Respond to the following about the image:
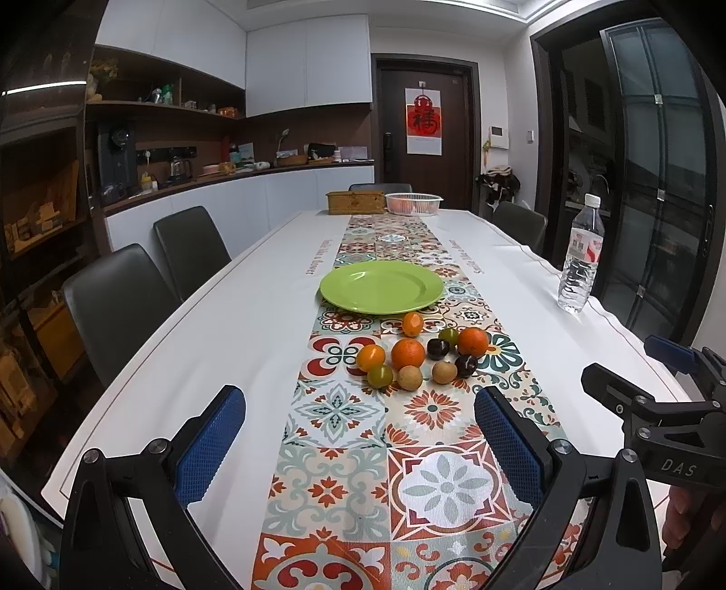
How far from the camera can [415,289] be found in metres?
0.499

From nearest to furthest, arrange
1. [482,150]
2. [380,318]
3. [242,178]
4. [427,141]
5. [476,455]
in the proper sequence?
[476,455]
[380,318]
[242,178]
[482,150]
[427,141]

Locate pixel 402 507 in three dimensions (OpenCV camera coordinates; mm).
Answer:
(34, 158, 178)

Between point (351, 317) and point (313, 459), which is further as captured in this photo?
point (351, 317)

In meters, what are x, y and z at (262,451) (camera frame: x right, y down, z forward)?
(-0.091, 0.135, 0.227)

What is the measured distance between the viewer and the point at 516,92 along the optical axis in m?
1.580

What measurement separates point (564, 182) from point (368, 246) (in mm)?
1885

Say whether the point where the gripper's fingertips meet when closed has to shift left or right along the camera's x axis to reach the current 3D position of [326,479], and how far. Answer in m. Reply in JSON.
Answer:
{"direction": "left", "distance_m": 0.029}

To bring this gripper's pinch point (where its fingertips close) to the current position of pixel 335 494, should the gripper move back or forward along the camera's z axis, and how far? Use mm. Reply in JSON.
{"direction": "forward", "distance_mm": 61}

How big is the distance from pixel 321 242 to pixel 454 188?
2125mm

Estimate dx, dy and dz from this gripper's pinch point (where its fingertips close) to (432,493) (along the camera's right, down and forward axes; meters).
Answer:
(0.060, 0.117, 0.056)

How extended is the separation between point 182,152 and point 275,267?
161.0 cm

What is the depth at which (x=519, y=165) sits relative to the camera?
186.6 centimetres

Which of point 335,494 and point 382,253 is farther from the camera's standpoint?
point 382,253

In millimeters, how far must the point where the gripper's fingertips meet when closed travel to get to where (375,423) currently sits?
150

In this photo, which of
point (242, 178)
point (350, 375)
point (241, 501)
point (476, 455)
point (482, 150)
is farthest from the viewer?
point (482, 150)

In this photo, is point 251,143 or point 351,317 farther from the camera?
point 251,143

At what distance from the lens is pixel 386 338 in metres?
0.384

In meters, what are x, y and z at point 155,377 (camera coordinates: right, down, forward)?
(-0.288, 0.098, 0.308)

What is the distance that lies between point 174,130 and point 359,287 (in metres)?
1.862

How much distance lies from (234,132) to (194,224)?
160.3 centimetres

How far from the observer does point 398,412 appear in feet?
0.880

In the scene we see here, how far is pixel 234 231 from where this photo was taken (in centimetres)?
156.4

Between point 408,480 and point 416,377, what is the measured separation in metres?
0.113

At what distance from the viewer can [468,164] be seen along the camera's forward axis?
226.1cm

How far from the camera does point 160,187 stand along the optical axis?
1.228 metres

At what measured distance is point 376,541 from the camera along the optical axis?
153 millimetres
